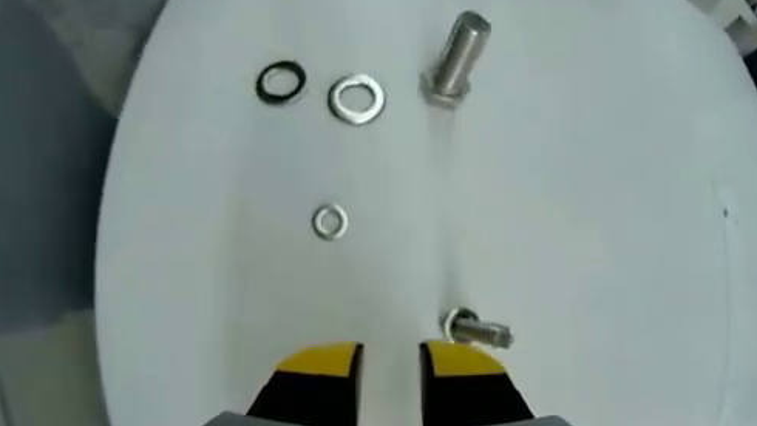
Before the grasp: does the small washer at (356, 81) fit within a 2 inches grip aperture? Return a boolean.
true
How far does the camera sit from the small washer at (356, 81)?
The depth is 7.8 inches.
